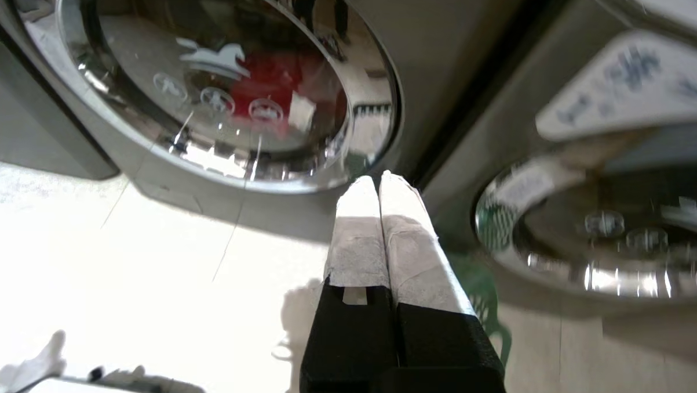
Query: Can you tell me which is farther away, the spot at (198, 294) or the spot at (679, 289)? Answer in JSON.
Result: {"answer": "spot at (198, 294)"}
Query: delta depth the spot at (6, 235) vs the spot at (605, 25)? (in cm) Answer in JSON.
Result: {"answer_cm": 64.4}
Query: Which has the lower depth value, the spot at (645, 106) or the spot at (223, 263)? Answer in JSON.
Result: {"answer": "spot at (645, 106)"}
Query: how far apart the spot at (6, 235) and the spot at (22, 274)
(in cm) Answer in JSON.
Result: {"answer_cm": 12.5}
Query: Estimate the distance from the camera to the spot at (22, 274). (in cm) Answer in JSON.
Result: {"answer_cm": 94.4}
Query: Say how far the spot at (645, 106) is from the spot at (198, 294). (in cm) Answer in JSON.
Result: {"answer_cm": 99.7}
